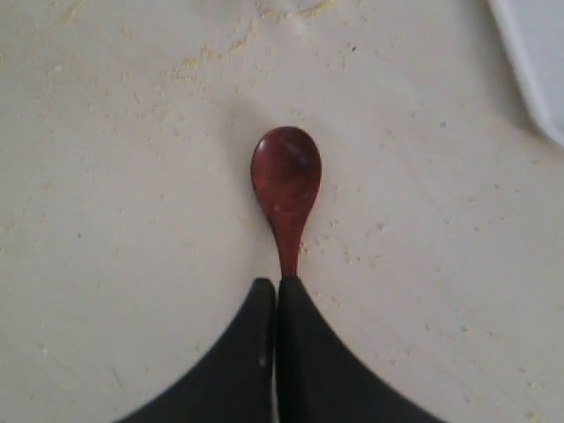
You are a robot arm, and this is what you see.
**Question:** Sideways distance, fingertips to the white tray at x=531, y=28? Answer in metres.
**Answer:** 0.177 to the right

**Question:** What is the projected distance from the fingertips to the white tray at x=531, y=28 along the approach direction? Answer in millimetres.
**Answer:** 220

